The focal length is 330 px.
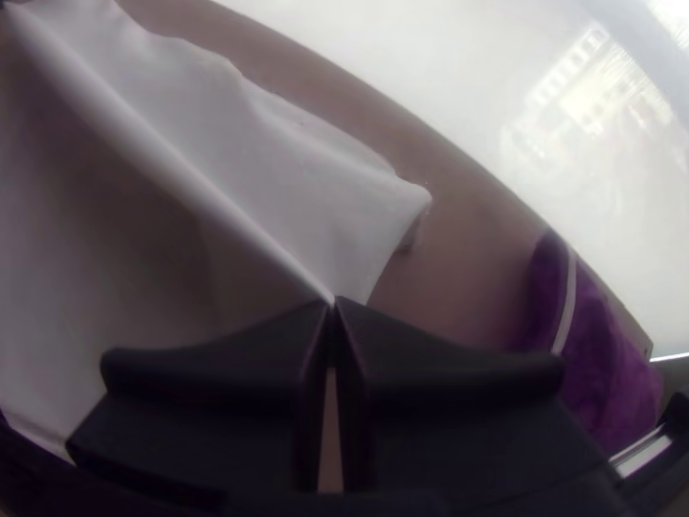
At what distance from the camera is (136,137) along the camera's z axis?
7.45 inches

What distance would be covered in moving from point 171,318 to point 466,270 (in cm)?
20.7

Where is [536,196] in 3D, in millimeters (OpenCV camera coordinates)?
(184, -54, 273)

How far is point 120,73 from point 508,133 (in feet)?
1.212

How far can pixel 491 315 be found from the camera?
0.231 metres

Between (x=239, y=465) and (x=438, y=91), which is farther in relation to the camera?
(x=438, y=91)

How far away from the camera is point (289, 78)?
0.240 m

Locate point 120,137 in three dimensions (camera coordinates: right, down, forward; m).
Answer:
(-0.164, -0.084, 0.187)

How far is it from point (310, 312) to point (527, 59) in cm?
37.3

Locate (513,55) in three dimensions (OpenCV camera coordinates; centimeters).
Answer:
(19.4, -22.1, 28.0)

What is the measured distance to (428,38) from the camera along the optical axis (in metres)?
0.295

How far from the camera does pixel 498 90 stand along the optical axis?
0.970 ft

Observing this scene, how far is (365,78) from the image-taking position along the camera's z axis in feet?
0.841

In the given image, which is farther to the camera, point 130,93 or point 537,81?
point 537,81

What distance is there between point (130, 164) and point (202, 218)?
0.073m

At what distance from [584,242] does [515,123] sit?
147 mm

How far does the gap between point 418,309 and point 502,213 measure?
4.55 inches

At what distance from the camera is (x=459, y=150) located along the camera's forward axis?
0.260 m

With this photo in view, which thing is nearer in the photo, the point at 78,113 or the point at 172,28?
the point at 78,113

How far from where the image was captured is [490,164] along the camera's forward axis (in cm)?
26.5

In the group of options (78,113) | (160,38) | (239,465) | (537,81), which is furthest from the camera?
(537,81)

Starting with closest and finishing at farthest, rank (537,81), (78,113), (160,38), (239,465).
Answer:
(239,465), (78,113), (160,38), (537,81)

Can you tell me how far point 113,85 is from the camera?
0.193 meters
